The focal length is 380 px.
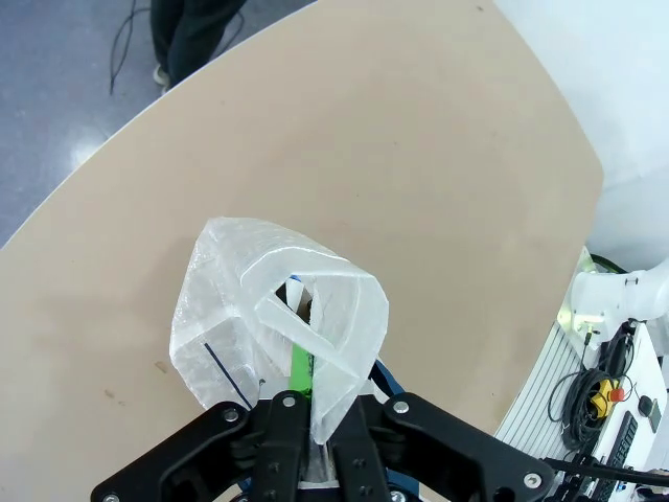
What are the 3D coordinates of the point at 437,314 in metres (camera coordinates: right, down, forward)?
(0.122, 0.069, 0.433)

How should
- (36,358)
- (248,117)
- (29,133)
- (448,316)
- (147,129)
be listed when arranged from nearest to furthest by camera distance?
(36,358) → (147,129) → (248,117) → (448,316) → (29,133)

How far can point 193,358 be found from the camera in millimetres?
296

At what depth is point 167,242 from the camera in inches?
12.75

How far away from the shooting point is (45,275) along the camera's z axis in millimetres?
273

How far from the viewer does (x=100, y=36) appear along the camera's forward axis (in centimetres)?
106.0

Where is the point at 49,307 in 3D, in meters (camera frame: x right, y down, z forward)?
(-0.257, 0.047, 0.272)

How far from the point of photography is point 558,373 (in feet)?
2.41

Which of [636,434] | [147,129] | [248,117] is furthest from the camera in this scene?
[636,434]

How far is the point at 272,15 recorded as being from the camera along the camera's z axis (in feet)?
4.45

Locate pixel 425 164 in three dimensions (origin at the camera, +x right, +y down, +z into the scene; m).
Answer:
(0.113, -0.112, 0.448)

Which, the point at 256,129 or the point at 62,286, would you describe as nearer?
the point at 62,286

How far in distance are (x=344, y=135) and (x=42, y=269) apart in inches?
13.38

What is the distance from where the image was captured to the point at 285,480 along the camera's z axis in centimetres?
7.5

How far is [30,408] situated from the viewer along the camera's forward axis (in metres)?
0.25

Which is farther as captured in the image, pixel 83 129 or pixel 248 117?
pixel 83 129

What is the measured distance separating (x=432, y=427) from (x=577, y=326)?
84.7 cm

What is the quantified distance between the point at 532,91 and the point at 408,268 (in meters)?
0.44

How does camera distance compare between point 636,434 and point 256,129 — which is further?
point 636,434

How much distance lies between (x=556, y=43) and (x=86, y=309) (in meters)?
1.41

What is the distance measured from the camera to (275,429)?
0.09 meters

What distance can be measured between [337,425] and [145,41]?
151.5 centimetres

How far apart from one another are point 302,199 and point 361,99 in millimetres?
146
